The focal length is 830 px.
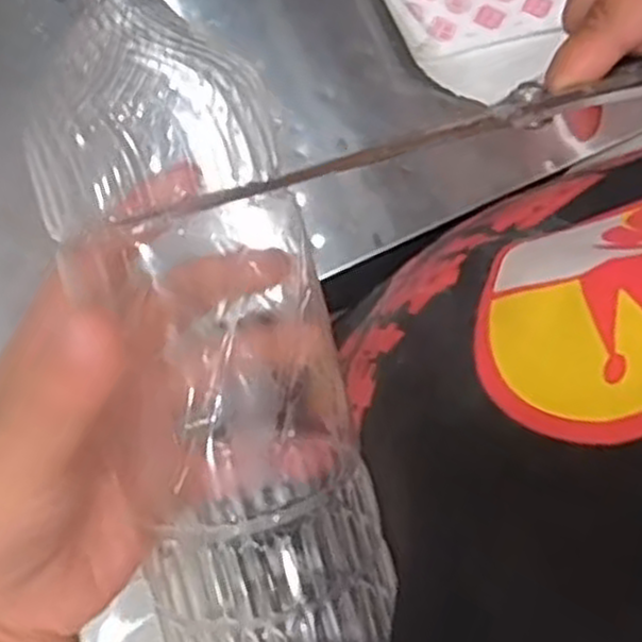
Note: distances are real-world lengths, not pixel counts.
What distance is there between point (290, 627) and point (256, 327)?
3.39 inches

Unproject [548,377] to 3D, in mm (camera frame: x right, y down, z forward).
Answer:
(59, 13, 227)

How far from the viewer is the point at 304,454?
26.1cm

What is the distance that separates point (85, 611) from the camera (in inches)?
9.27

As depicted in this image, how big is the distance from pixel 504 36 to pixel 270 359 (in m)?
0.356

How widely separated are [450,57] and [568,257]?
31.9 centimetres

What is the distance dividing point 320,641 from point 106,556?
0.063 metres

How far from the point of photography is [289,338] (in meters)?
0.269

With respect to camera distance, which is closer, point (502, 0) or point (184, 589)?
point (184, 589)

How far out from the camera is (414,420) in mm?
250

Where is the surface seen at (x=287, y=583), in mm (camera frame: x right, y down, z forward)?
(-10, 71, 243)

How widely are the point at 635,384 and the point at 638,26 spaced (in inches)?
4.49

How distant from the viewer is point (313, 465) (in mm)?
261

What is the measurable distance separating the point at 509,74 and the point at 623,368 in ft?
1.210

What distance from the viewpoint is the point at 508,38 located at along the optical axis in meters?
0.528

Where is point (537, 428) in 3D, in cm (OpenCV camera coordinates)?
(5.4, 2.6, 21.9)

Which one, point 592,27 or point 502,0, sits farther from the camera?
point 502,0

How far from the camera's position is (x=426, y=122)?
20.61 inches

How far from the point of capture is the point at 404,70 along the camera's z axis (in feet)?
1.737

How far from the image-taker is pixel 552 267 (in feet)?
0.804
